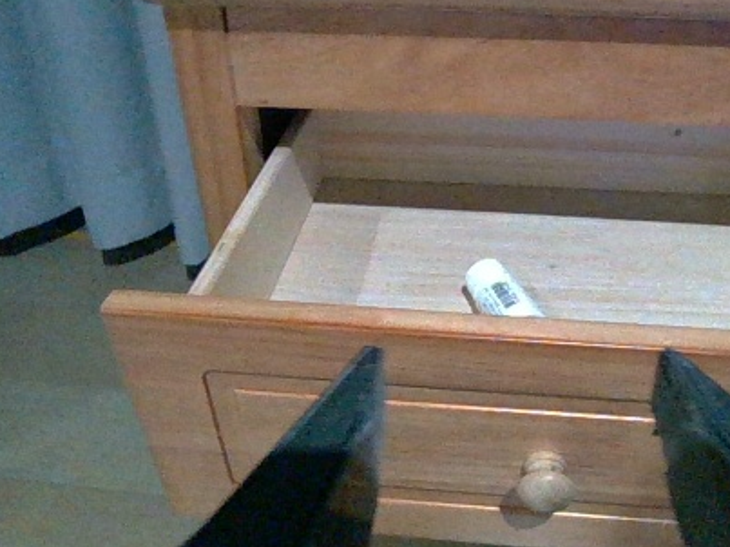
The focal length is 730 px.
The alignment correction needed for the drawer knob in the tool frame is 0.03 m to the right and 0.18 m down.
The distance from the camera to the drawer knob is 0.31 m.
